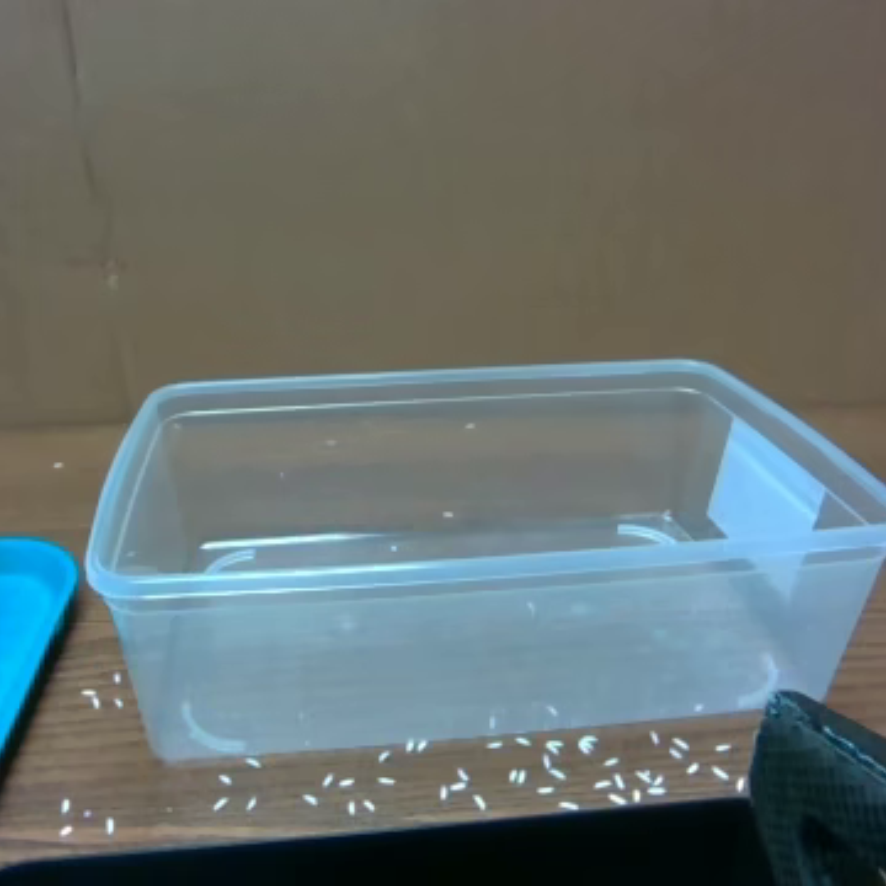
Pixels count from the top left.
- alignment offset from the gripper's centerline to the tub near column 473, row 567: Right 3.7 centimetres / down 8.9 centimetres.
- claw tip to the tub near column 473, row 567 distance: 19.4 centimetres.
